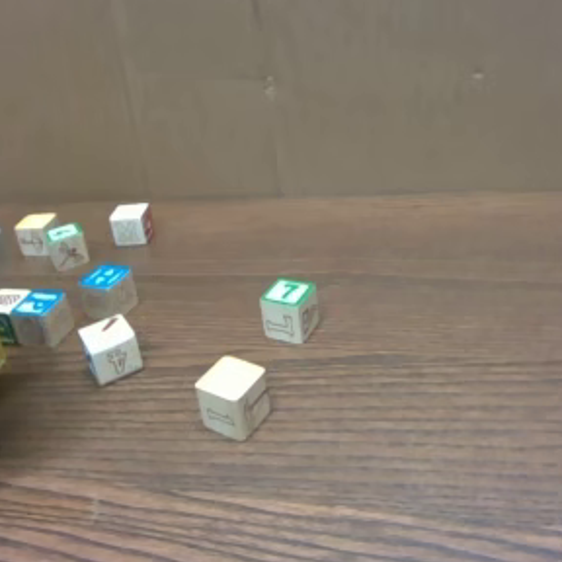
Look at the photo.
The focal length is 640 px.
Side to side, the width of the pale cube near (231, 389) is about 46 mm.
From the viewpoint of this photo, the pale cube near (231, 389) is 345 mm away.
